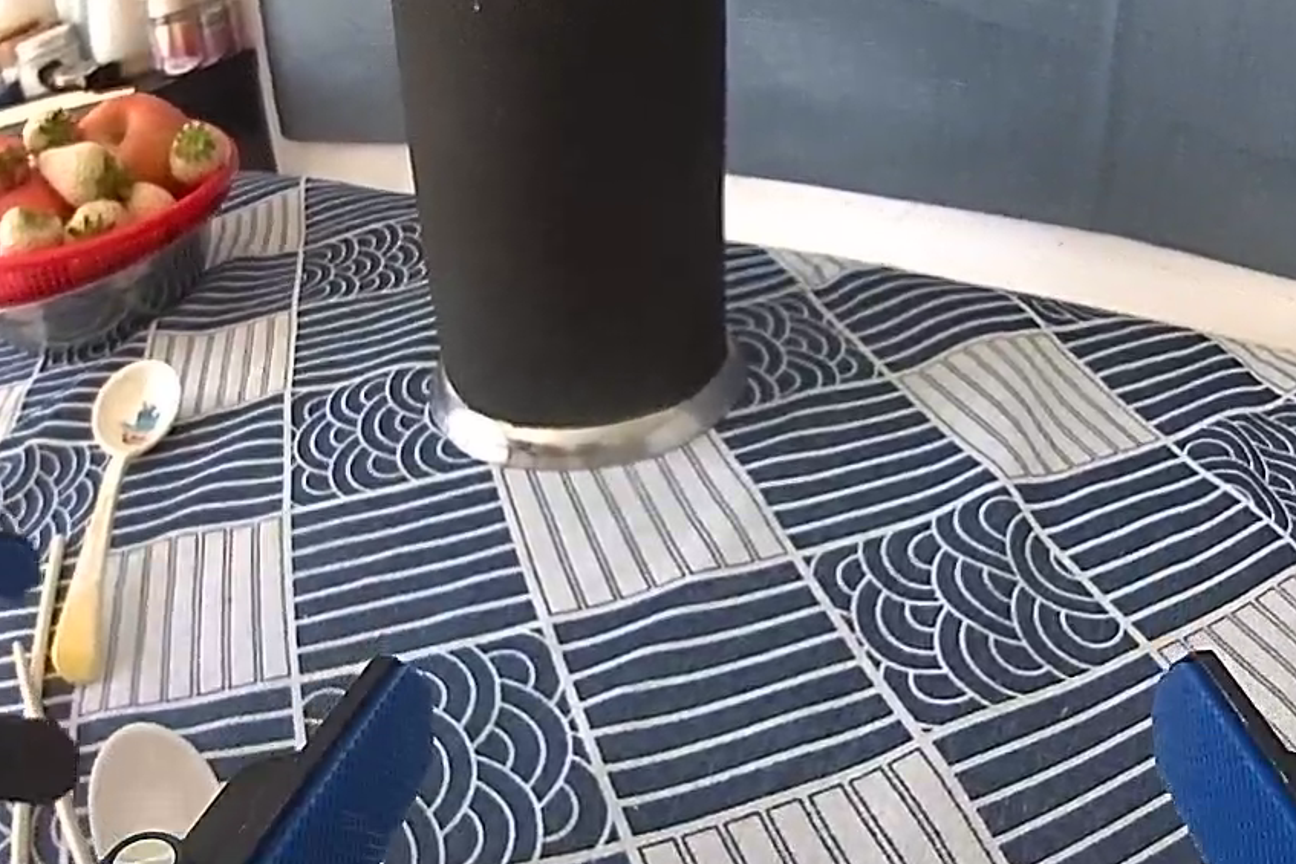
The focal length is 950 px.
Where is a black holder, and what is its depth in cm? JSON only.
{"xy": [557, 75], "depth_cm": 24.2}
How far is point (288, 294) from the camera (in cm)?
40.8
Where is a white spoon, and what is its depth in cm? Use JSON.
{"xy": [141, 399], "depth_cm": 32.0}
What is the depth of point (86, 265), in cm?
32.3
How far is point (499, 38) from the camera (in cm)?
23.4
